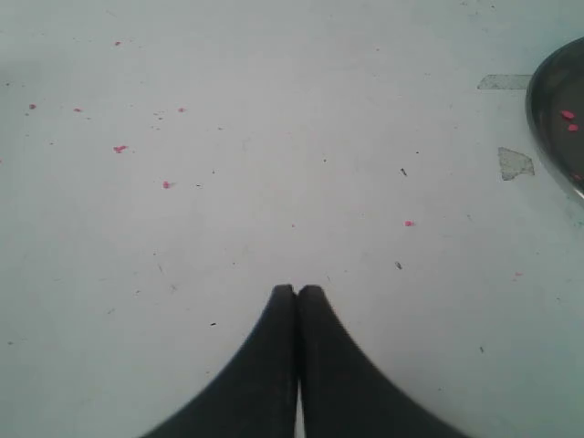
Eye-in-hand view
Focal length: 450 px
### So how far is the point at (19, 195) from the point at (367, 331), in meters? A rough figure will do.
About 0.27m apart.

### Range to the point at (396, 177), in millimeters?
Depth: 308mm.

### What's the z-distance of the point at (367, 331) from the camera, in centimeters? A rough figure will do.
Roughly 24cm from the viewpoint.

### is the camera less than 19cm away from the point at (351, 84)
no

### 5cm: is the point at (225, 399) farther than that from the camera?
yes

